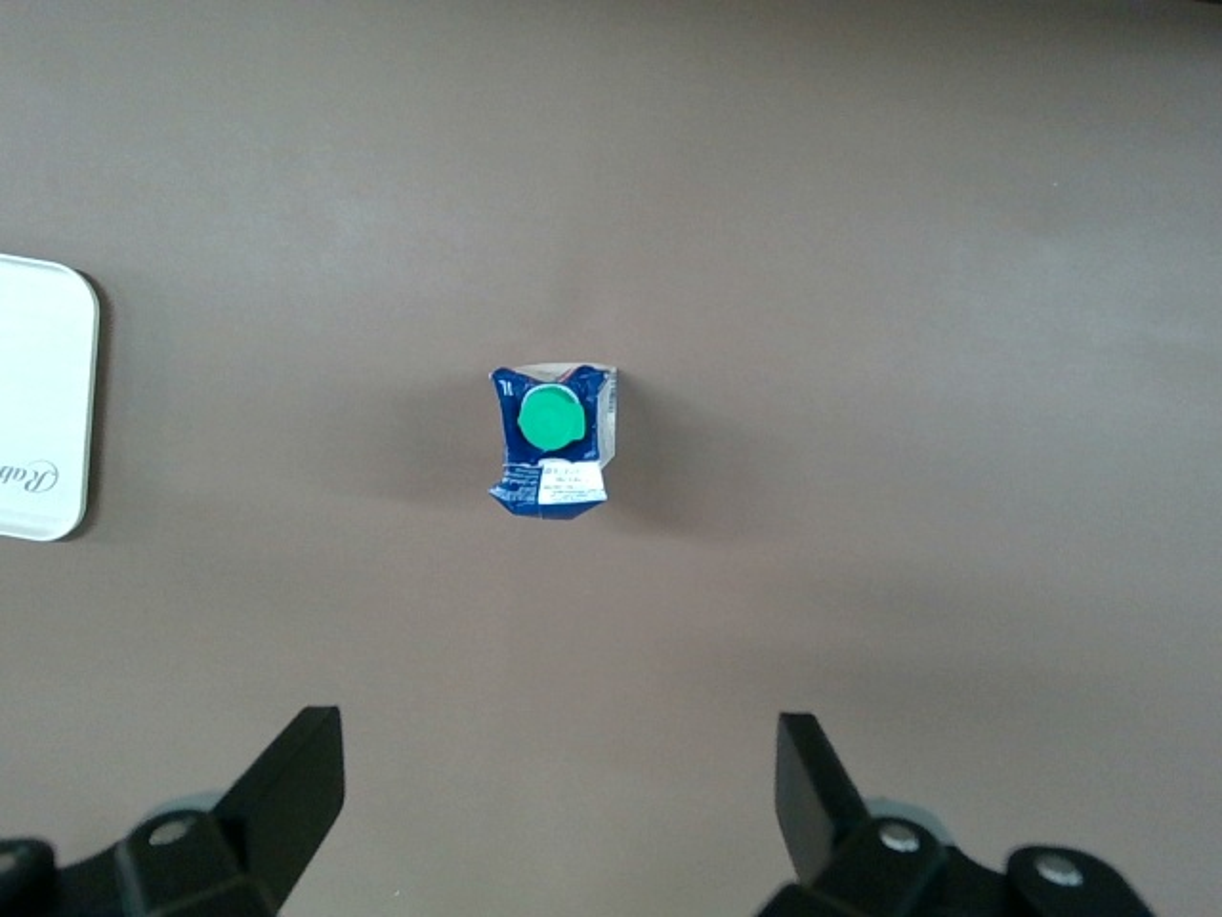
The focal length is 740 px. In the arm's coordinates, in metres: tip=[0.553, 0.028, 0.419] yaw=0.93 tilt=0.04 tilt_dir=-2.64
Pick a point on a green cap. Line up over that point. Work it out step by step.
Green cap: pixel (548, 419)
Spot straight below the gripper: (614, 483)
Offset right in the picture ≈ -0.028 m
Offset up in the picture ≈ 0.059 m
Picture right, in the arm's axes = (cos(yaw), sin(yaw)) = (cos(0.93), sin(0.93)) = (0.598, 0.802)
Picture up, in the arm's axes = (-sin(yaw), cos(yaw)) = (-0.802, 0.598)
Move = offset right * picture right + offset up * picture up = -0.028 * (0.598, 0.802) + 0.059 * (-0.802, 0.598) = (-0.064, 0.013) m
New position = tip + move = (0.553, 0.028) + (-0.064, 0.013) = (0.489, 0.041) m
Distance to move = sqrt((-0.064)^2 + 0.013^2) = 0.065 m
Lined up already (within 0.02 m)? 0.065 >= 0.02, so no
